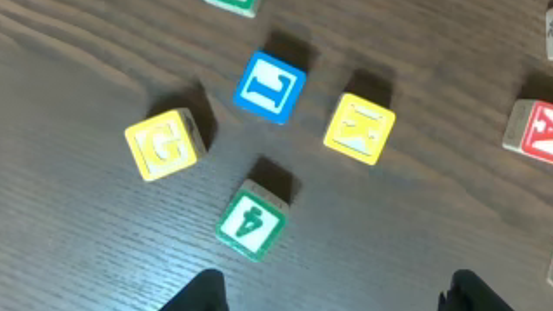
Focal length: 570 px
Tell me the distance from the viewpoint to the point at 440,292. 33.4 cm
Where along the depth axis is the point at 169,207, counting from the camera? 33.7 cm
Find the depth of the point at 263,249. 30.6 cm
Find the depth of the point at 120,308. 34.5 cm
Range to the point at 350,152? 29.7 cm
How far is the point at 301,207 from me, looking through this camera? 33.3 cm
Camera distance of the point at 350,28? 32.0 cm
